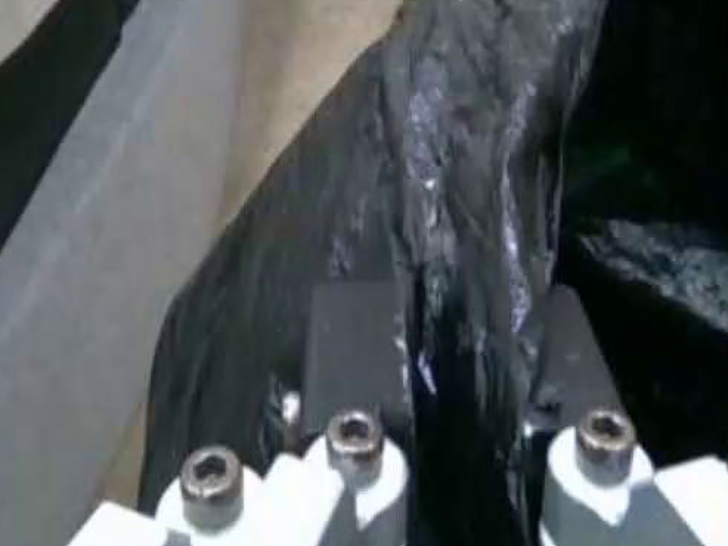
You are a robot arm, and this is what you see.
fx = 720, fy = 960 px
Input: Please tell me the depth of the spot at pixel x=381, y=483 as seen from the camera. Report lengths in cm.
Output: It's roughly 9.2 centimeters from the lens.
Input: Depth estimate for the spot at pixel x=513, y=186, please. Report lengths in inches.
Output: Close to 4.4 inches.
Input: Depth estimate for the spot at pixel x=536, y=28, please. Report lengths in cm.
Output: Somewhere near 12.5 centimeters.
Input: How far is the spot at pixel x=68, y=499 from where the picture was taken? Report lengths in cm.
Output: Estimated at 50.9 centimeters.
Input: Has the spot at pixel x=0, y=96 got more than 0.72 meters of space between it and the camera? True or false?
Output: False.
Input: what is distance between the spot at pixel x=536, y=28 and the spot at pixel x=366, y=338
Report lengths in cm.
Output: I'd say 5.2 centimeters.
